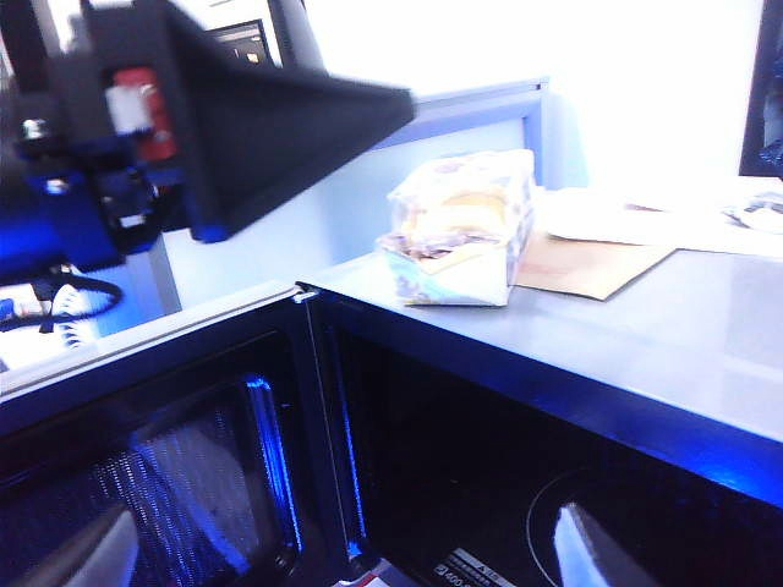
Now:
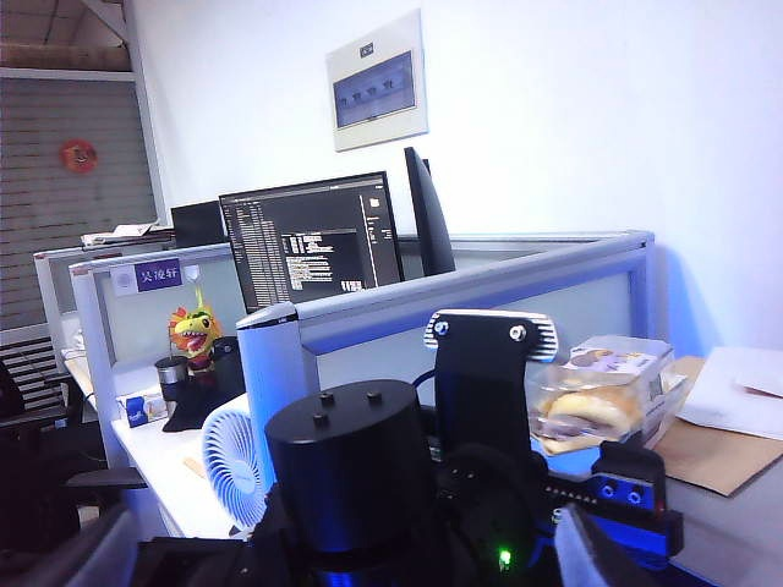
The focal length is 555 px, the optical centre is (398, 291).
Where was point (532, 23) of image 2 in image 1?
out of view
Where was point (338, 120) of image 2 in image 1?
out of view
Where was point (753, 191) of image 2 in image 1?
[649, 20]
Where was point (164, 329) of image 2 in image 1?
hidden
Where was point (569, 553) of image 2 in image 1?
on the gripper
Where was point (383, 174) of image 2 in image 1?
[258, 22]
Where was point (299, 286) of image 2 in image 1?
hidden
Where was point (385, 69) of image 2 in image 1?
out of view
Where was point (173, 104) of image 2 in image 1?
out of view
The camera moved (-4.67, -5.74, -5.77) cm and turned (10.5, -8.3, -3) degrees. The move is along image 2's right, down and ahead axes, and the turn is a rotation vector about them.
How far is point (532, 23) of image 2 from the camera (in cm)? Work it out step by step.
In image 1: out of view, so can't triangulate
Depth by eye ≈ 100.3 cm
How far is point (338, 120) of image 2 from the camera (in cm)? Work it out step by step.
In image 1: out of view, so can't triangulate
Depth by eye ≈ 158.5 cm
